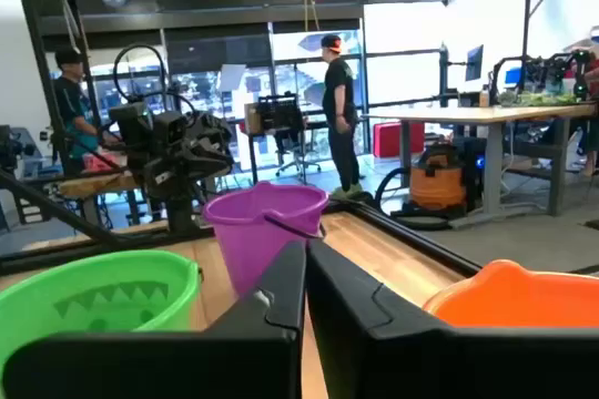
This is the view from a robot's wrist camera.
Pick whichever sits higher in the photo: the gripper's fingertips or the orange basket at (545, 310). the gripper's fingertips
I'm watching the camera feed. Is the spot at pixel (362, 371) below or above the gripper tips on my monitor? below
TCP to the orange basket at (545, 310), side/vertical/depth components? 0.160 m to the right, 0.093 m down, 0.093 m forward
